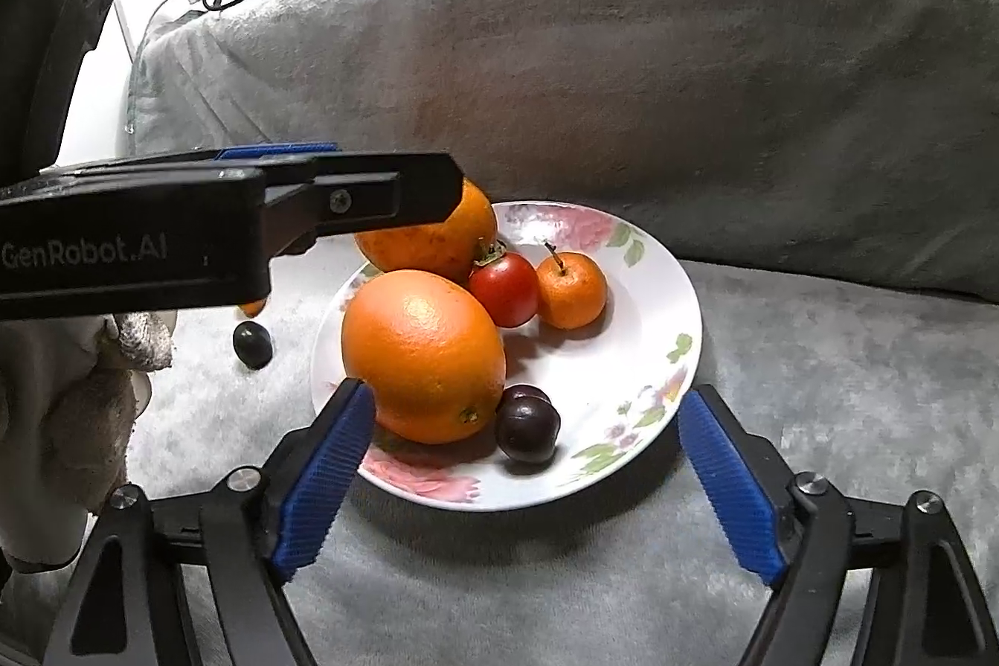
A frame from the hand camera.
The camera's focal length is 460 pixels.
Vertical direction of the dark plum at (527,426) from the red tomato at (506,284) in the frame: down
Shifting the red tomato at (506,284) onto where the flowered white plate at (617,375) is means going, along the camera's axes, 5 cm right, 4 cm down and 0 cm back.
